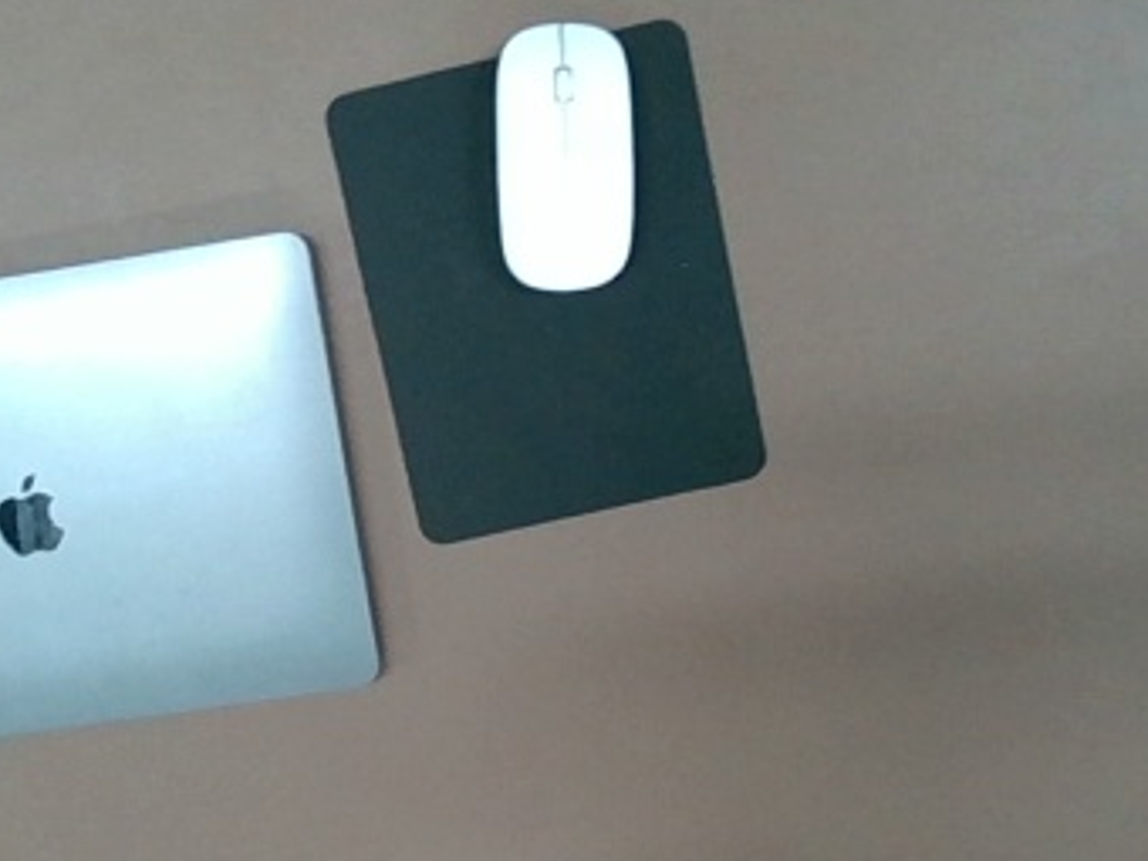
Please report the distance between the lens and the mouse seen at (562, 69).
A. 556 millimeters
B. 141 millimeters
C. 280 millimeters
A
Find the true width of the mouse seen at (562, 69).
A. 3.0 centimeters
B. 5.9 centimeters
B
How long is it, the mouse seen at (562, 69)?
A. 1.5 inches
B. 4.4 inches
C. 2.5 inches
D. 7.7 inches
B
